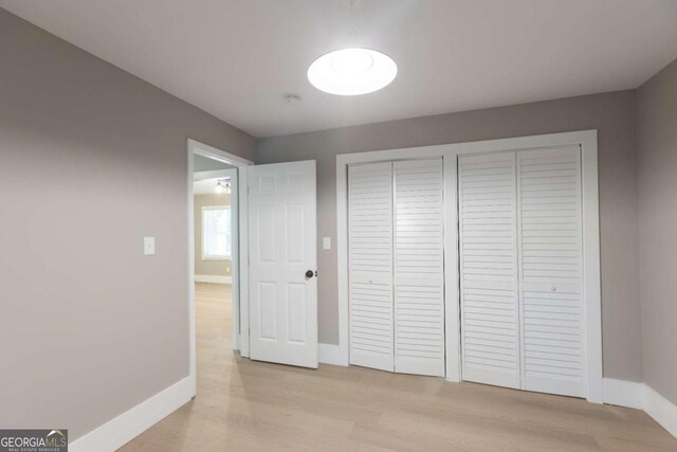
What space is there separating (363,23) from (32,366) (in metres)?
2.42

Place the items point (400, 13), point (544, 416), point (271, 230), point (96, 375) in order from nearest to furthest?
point (400, 13) < point (96, 375) < point (544, 416) < point (271, 230)

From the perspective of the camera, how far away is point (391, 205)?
3.01 meters

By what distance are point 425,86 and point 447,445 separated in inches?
95.8

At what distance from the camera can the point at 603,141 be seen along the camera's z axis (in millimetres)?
2443

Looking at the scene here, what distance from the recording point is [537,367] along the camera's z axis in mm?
2588

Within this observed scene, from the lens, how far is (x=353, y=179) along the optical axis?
3160 mm

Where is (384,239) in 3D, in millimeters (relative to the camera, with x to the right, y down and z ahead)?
(448, 134, 3047)

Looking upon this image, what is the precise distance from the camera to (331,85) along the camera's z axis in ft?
4.52

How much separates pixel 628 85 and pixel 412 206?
180 cm

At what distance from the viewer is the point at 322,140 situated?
328 centimetres

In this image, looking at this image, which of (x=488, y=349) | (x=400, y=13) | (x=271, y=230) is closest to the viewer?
(x=400, y=13)

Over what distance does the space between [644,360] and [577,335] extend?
1.40ft

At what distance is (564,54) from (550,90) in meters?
0.54

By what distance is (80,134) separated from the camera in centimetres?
181

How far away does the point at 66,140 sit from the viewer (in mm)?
1737

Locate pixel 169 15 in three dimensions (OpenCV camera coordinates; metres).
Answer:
(-0.83, -1.04, 1.54)

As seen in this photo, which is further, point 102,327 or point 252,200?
point 252,200

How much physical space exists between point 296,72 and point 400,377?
2.70m

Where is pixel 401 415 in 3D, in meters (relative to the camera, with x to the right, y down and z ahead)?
(0.46, 1.38, 2.29)

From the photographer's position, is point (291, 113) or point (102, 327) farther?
point (291, 113)

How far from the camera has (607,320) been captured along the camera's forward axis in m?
2.43

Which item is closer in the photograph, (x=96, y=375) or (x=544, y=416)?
(x=96, y=375)
